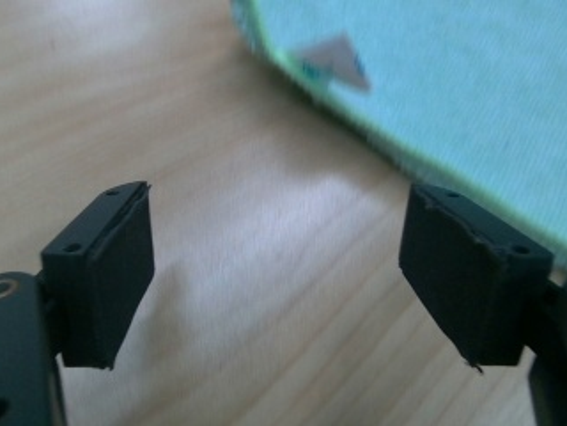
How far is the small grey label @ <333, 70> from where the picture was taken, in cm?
17 centimeters
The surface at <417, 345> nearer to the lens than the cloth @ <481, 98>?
Yes
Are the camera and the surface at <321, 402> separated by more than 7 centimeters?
Yes
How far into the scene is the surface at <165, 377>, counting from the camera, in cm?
11 centimeters
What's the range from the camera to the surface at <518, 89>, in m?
0.18 meters
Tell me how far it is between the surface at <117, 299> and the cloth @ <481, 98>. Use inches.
7 inches
